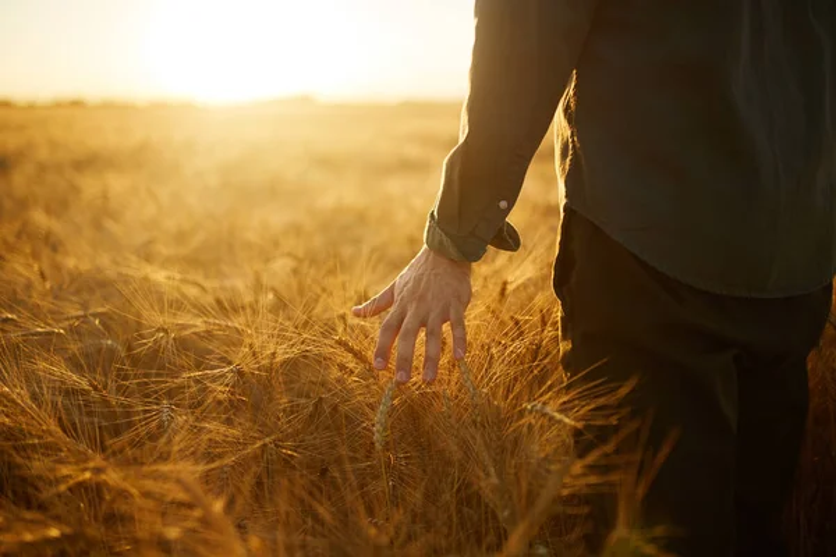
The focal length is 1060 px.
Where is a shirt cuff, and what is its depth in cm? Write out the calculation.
Pixel: (468, 241)
Edges: (424, 240), (520, 242)
Size in pixels = √((520 − 424)² + (242 − 240)²) = 96 px
True size ≈ 12.5 cm
Depth = focal length × true size ÷ size in pixels = 1060 × 12.5 ÷ 96 = 138.0 cm
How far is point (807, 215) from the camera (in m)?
1.349
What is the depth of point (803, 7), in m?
1.348
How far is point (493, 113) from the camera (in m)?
1.319
